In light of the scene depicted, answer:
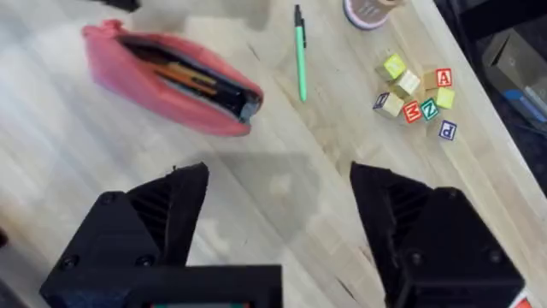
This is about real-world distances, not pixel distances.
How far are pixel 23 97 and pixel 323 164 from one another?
1.389 feet

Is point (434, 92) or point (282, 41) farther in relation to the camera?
point (434, 92)

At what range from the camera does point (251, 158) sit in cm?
47.4

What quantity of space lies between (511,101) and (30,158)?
2024 mm

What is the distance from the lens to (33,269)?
41.2 centimetres

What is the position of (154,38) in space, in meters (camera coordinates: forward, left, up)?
(0.352, 0.138, 0.125)

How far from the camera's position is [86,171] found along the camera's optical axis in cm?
42.3

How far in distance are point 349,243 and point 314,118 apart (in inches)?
8.40

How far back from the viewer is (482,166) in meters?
0.573

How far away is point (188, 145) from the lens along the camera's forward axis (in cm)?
45.3

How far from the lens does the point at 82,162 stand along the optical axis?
16.60 inches

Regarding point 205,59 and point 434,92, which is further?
point 434,92

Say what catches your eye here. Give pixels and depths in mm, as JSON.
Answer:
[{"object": "bag", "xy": [162, 81], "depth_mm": 363}]

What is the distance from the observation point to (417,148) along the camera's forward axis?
540 millimetres

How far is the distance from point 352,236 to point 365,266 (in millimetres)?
58

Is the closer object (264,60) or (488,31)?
(264,60)

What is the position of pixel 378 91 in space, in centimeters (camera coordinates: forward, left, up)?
(52.0, -16.8, 9.7)

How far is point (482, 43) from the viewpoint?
1532 millimetres
